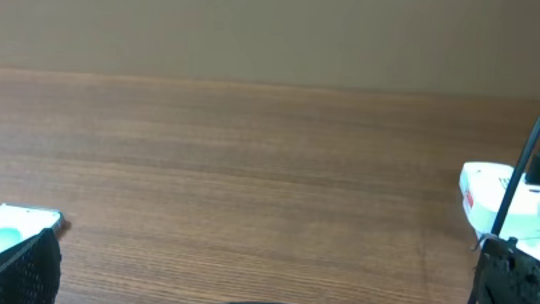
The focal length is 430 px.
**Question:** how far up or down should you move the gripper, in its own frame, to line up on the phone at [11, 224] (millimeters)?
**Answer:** down 174

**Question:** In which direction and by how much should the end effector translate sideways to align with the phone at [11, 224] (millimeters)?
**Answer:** left 217

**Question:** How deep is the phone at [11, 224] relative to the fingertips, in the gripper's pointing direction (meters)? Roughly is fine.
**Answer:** 0.21

